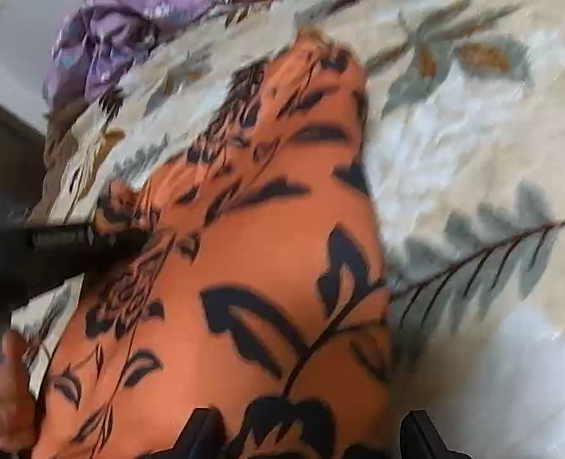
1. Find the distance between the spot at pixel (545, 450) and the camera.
9.1 cm from the camera.
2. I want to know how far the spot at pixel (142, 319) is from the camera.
The spot at pixel (142, 319) sits about 15.5 cm away.
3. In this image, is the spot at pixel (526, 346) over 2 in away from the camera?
yep
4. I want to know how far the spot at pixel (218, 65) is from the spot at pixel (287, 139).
Around 34.7 cm.
